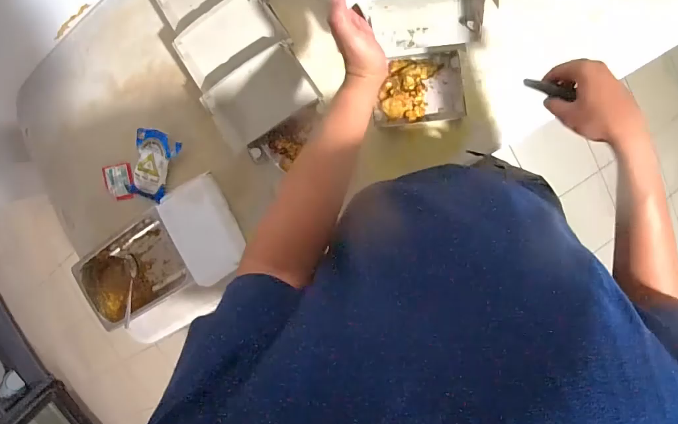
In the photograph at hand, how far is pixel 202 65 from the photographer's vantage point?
0.690m

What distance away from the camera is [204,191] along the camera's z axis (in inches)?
27.27

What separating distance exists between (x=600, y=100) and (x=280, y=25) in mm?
537

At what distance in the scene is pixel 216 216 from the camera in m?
0.692

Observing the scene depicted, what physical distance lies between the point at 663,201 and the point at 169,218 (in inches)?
29.34

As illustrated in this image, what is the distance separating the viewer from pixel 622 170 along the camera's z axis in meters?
0.344

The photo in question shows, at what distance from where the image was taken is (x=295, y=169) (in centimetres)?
44.7

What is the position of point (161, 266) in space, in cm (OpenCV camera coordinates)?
(-38.5, 11.8, 81.7)

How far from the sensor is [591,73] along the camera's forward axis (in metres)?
0.346

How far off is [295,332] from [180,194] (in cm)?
46.3

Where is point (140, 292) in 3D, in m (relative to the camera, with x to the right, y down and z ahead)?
(-0.450, 0.181, 0.831)

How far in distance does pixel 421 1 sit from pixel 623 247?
17.02 inches

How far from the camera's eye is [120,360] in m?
1.695

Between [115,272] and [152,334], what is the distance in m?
0.162

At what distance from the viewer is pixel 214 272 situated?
705 mm

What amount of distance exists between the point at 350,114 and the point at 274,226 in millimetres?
148

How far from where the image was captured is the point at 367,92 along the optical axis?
0.456 m

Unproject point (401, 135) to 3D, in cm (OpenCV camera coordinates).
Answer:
(11.1, -13.8, 72.1)
